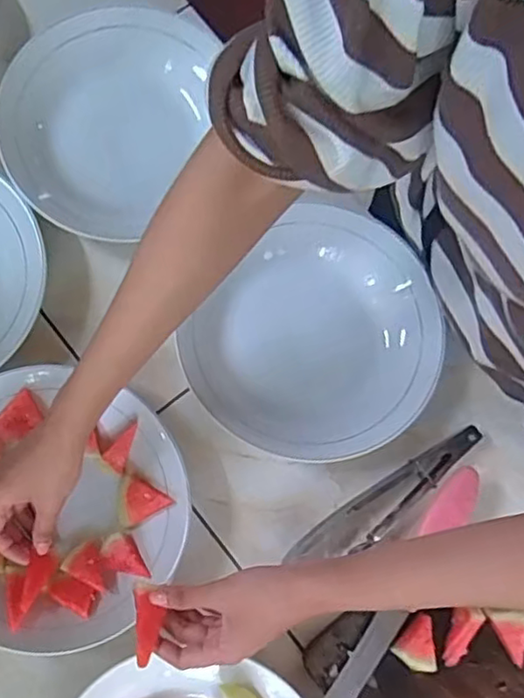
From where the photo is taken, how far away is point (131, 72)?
23.52 inches

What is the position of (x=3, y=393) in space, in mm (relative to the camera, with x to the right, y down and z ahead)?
(-217, 38, 490)

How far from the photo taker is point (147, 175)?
58.8 cm

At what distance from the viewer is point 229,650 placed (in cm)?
40.5

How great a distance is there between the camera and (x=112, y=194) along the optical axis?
0.576 m

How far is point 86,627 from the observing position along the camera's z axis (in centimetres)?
45.2

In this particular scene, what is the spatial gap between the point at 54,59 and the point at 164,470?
1.266ft

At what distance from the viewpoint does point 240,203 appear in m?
0.379

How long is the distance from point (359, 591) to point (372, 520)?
15.9 cm

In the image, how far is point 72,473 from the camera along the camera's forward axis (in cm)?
43.8

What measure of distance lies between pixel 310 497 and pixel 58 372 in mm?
245

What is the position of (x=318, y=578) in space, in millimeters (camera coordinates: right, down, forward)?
(35, 154, 409)

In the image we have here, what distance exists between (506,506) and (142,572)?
33.6 cm

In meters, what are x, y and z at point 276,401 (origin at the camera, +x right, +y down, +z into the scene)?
(0.008, 0.051, 0.552)

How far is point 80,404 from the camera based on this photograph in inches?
16.63

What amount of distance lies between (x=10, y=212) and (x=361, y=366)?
332 millimetres

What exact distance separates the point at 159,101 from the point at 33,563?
16.84 inches

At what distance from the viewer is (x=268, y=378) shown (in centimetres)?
55.9
